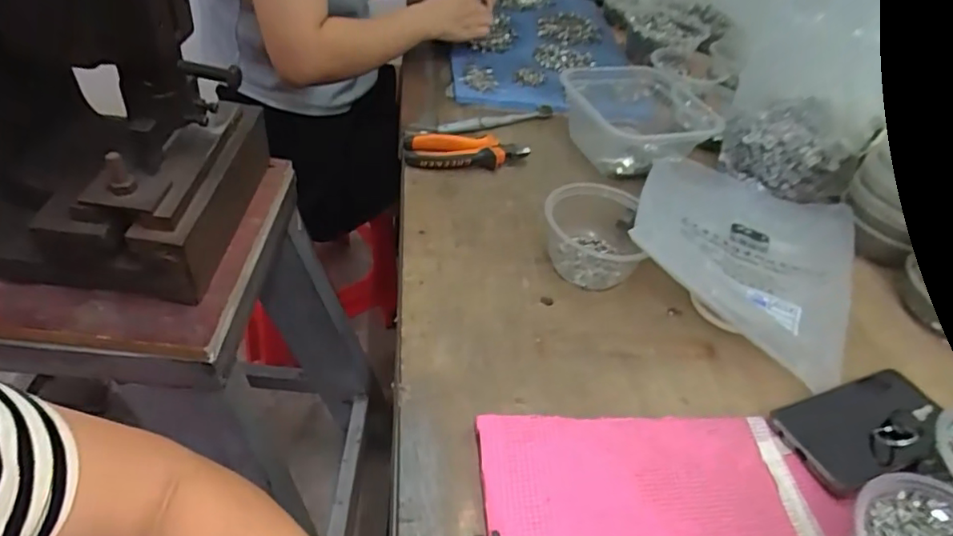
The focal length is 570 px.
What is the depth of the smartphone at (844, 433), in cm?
46.1
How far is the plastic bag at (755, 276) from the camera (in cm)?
58.8
